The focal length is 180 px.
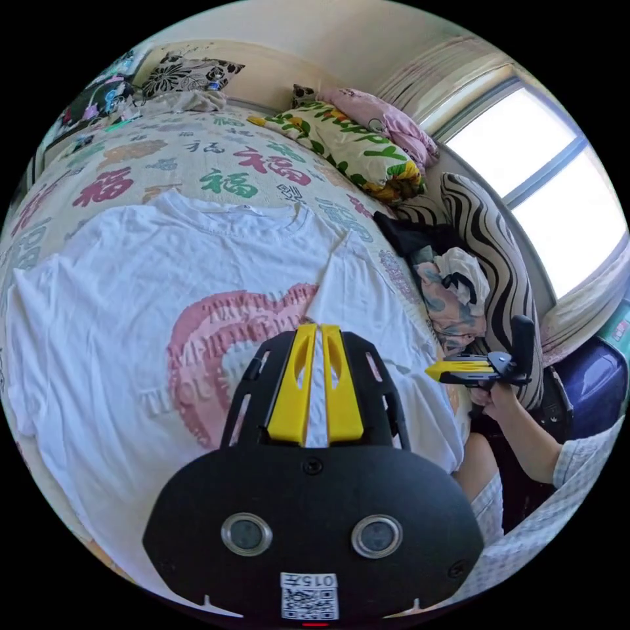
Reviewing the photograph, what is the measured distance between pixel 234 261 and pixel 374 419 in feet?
0.694

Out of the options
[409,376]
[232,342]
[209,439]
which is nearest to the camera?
[209,439]

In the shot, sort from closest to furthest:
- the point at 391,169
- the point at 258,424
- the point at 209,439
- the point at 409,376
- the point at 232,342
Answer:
the point at 258,424 < the point at 209,439 < the point at 232,342 < the point at 409,376 < the point at 391,169

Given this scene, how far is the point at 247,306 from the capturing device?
186mm

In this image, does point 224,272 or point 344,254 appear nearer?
point 224,272

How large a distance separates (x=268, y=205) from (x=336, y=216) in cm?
17.9

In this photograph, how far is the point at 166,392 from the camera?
0.367 feet

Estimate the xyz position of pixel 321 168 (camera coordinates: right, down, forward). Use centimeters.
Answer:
(0.7, -58.2, 55.8)

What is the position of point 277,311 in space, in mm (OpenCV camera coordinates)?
(-47, -11, 204)

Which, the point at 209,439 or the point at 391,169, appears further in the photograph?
the point at 391,169

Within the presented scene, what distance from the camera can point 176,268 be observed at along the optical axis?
6.16 inches

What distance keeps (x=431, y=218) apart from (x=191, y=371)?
993mm

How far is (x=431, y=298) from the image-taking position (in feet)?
1.539

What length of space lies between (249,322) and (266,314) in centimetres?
2.2

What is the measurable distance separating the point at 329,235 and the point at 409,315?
248 millimetres

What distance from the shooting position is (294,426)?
0.062 metres

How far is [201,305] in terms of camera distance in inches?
6.29

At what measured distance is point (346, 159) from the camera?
0.626 m

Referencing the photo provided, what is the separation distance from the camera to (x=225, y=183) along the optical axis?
24.7cm

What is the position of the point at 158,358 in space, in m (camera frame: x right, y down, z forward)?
(-0.138, 0.032, 0.120)

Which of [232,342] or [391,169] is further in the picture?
[391,169]

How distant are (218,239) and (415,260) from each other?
1.827 feet

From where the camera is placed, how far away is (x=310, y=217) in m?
0.327
